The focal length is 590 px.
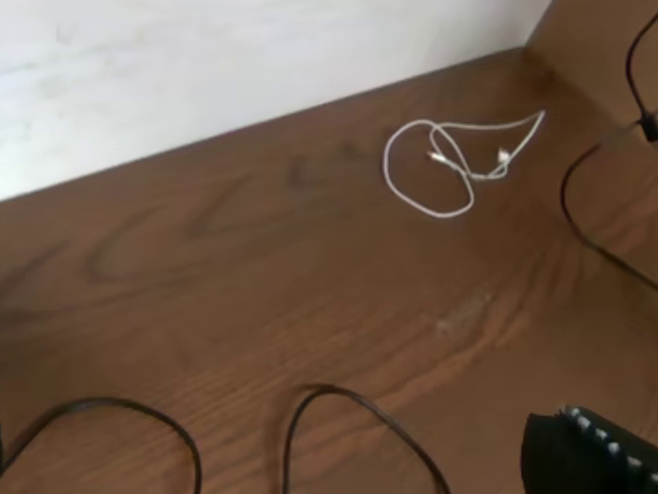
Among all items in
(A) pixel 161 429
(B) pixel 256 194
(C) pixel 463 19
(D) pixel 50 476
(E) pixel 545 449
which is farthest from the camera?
(C) pixel 463 19

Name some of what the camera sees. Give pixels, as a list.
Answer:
- white cable (452, 168)

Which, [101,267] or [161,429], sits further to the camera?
[101,267]

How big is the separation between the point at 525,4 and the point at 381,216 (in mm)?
467

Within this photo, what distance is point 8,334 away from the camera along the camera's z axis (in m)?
0.443

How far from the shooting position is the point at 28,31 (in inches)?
16.19

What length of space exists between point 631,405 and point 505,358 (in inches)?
5.06

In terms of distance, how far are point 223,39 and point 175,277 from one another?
22.9cm

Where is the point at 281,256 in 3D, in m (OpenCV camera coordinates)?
(-0.048, 0.009, 0.576)

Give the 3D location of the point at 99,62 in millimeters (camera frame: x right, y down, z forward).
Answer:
(-193, -154, 474)

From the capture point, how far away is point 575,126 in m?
0.891

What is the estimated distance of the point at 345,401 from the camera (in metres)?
0.502

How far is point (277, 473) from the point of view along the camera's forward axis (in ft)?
1.468

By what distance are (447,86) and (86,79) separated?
0.535 m

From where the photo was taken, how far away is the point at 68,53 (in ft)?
1.470

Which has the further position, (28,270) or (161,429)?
(28,270)

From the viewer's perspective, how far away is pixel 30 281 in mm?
475

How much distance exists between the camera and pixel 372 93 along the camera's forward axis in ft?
2.596
